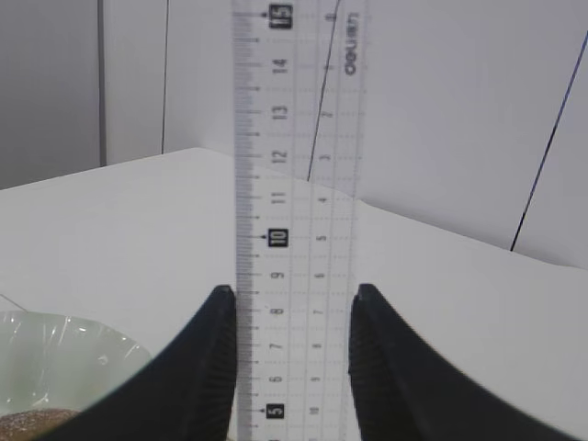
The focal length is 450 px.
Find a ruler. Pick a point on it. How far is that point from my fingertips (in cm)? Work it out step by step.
Where the fingertips would meet: at (291, 297), depth ~ 12.1 cm
Ruler: at (299, 59), depth ~ 9.7 cm
Forward = object depth - fingertip depth = 9.7 - 12.1 = -2.4 cm
Right of the fingertips ~ 0.2 cm
Down from the fingertips ~ -5.6 cm
Distance = sqrt(forward**2 + right**2 + down**2) = sqrt((-2.4)**2 + 0.2**2 + (-5.6)**2) = 6.1 cm
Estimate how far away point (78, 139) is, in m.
1.241
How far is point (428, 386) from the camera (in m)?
0.073
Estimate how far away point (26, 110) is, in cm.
109.1
